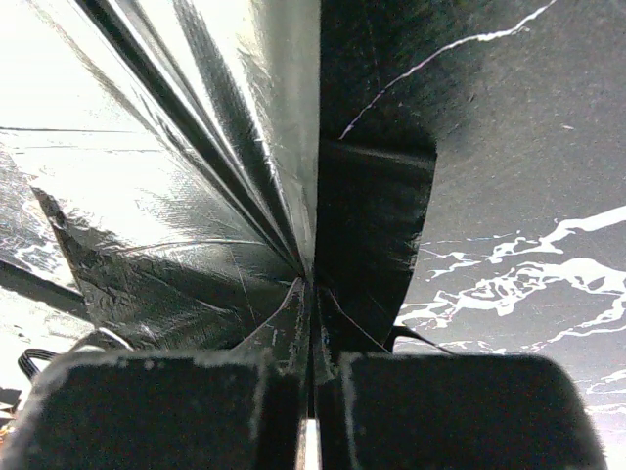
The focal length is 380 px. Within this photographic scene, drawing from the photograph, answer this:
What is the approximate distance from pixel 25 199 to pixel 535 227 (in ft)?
0.555

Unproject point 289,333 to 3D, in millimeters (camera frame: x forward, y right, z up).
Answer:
(90, -7, -22)

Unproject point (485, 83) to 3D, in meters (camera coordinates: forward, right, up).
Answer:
(0.073, 0.032, 0.030)

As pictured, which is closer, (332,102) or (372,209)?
(332,102)

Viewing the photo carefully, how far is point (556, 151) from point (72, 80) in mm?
113

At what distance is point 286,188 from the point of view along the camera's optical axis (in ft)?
0.344

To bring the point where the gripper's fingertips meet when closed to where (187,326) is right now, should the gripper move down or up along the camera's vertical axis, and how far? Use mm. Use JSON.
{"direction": "down", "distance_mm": 19}

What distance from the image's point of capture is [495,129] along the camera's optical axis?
81mm

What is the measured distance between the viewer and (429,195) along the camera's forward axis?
9.8cm

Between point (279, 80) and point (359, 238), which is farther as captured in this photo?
point (359, 238)

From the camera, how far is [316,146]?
0.304ft

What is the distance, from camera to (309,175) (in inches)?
3.93

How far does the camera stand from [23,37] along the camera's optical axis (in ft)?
0.275

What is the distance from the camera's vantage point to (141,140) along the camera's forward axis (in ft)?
0.338

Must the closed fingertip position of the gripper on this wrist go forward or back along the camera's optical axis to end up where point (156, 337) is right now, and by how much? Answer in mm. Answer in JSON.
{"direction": "forward", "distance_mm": 29}

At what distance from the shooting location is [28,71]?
9.1 cm

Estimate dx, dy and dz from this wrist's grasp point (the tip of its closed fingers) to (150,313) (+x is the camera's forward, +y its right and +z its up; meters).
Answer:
(0.020, -0.072, -0.014)

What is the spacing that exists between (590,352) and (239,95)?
16.6 cm

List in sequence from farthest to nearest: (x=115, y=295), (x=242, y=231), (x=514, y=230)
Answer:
(x=115, y=295), (x=242, y=231), (x=514, y=230)

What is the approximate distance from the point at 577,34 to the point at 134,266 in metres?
0.152

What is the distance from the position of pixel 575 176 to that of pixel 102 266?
16.3cm

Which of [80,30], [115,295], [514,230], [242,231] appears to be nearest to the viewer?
[80,30]

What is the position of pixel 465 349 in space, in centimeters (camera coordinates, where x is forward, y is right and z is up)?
(17.4, 6.8, -5.0)

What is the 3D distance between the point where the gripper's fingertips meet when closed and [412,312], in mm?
42

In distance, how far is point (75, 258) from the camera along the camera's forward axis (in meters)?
0.153

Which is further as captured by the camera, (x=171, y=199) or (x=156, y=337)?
(x=156, y=337)

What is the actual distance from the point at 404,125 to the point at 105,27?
67mm
